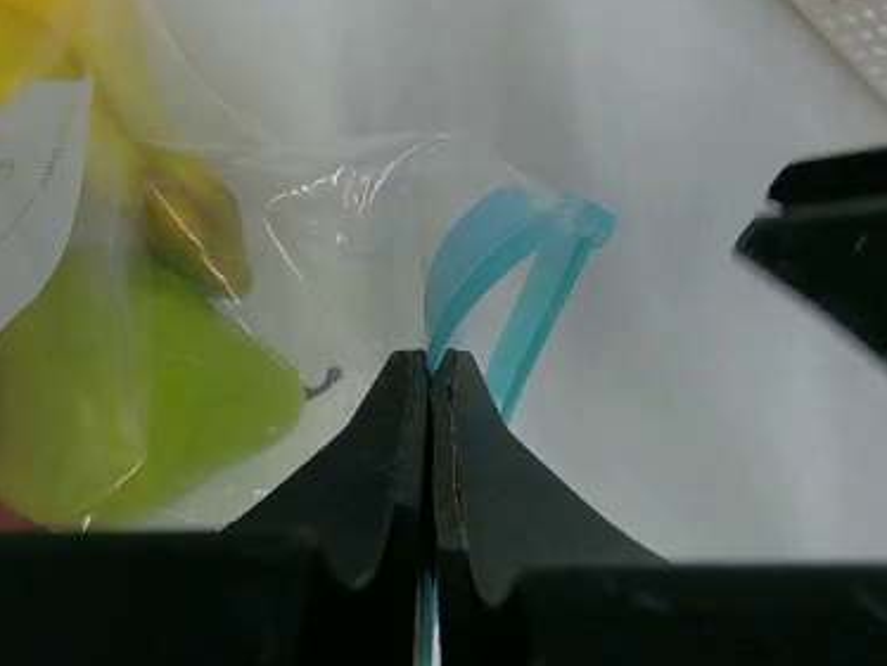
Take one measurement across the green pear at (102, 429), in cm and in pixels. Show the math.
Physical size ~ 7.0 cm
Edge pixels: (28, 516), (209, 307)
Size in pixels = sqrt((209 - 28)**2 + (516 - 307)**2) = 276 px
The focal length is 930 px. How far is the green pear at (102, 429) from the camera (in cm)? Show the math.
Depth = focal length * physical size / size in pixels = 930 * 7.0 / 276 = 23.6 cm
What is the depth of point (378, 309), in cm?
32.1
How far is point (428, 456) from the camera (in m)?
0.10
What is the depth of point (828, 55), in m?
0.44
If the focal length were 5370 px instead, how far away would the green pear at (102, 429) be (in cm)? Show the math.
Depth = focal length * physical size / size in pixels = 5370 * 7.0 / 276 = 136.2 cm
